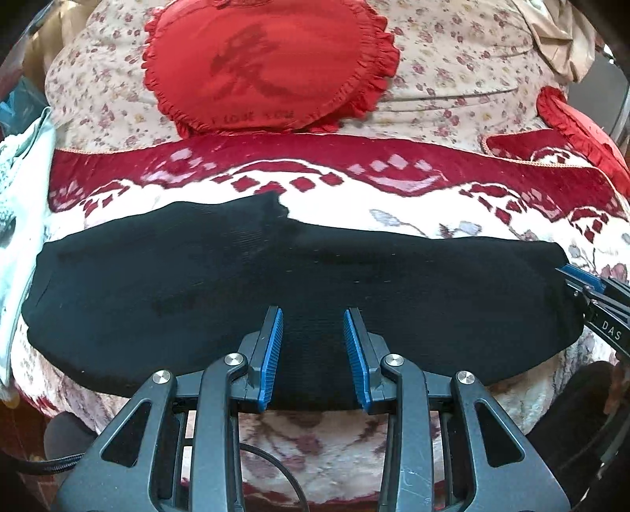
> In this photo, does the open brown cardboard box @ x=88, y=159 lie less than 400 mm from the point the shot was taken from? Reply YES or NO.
I don't see any open brown cardboard box in this image.
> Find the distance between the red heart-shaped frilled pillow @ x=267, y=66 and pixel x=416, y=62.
about 309 mm
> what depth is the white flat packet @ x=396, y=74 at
I don't see any white flat packet in this image.
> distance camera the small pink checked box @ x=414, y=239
There isn't a small pink checked box in this view.
